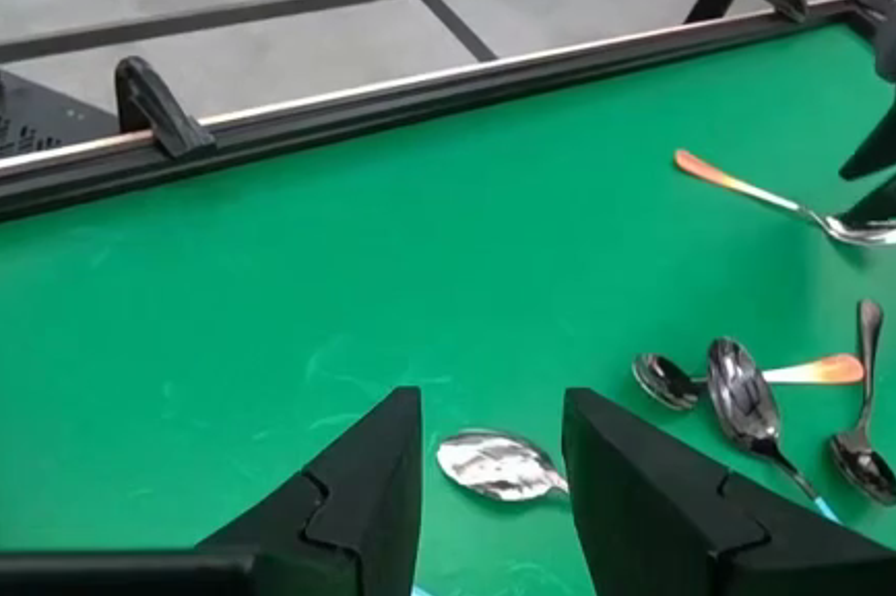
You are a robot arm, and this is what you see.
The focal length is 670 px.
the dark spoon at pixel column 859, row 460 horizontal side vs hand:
right
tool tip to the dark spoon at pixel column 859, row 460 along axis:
20.2 centimetres
